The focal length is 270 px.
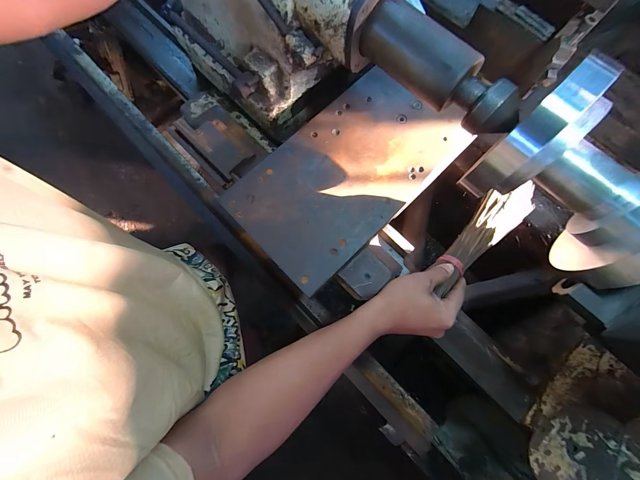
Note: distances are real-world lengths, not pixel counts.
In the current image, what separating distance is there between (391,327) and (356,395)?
100.0cm

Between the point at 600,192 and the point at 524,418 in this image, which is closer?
the point at 600,192

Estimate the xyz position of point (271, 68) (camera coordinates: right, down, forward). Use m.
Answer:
(-0.080, -0.283, 0.446)

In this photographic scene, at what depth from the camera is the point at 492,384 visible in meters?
0.462

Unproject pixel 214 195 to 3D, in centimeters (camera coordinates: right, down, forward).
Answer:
(-27.0, -11.4, 69.6)

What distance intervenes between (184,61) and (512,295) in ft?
2.988

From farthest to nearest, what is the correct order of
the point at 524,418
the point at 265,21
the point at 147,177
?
the point at 147,177, the point at 524,418, the point at 265,21

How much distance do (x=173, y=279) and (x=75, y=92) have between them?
1873mm

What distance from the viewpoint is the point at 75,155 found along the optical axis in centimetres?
149.0

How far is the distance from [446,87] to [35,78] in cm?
231.8

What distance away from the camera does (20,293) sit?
6.81 inches

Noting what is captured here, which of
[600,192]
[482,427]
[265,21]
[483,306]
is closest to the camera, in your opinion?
[600,192]

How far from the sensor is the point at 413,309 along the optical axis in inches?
12.57

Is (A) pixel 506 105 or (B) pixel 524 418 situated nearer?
(A) pixel 506 105

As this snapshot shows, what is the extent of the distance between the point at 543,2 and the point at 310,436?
4.600 ft

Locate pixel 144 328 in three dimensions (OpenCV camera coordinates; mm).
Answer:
(-172, 87, 265)

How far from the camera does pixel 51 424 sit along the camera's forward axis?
16.3 centimetres

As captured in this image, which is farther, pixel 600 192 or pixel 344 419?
pixel 344 419

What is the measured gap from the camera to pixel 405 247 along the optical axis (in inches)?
20.29

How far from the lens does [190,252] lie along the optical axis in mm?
574

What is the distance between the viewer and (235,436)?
11.43 inches

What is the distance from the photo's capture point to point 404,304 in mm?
324

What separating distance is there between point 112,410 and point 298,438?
3.764 ft
